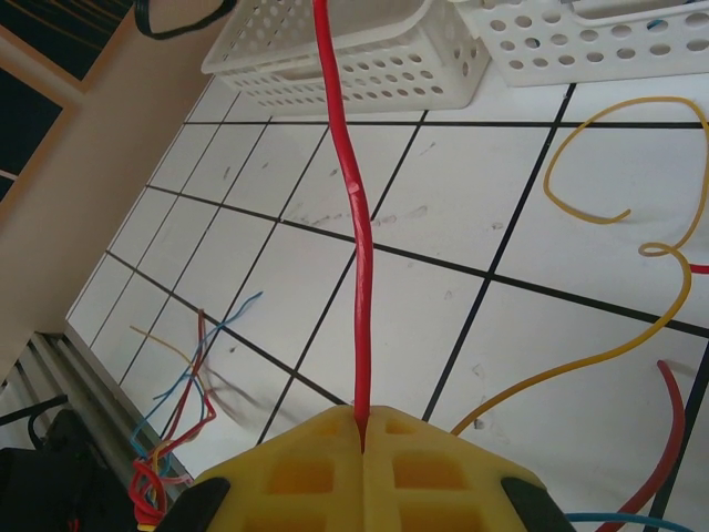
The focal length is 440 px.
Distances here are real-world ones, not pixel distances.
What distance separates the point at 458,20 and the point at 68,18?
0.539 metres

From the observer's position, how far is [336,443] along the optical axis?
7.4 centimetres

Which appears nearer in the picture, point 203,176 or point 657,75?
point 657,75

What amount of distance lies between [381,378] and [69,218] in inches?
21.46

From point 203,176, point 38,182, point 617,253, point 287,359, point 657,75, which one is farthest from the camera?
point 38,182

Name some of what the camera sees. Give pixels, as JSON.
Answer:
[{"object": "red cable", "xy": [359, 222]}, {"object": "loose yellow cable", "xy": [607, 220]}]

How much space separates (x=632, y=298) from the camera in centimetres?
19.3

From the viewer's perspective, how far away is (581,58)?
0.771ft

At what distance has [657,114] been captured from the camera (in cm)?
22.2

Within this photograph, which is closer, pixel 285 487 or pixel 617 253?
pixel 285 487

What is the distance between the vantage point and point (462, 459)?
6.8cm

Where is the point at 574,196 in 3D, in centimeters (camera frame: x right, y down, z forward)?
(11.6, -3.9, 22.9)

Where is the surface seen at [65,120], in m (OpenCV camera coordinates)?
(-0.377, -0.197, 0.566)

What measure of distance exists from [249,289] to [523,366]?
0.225m

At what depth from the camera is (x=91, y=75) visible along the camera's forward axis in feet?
1.886

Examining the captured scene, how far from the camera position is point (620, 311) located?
19.4 centimetres

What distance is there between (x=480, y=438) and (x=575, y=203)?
129 mm

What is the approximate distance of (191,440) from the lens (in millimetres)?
321
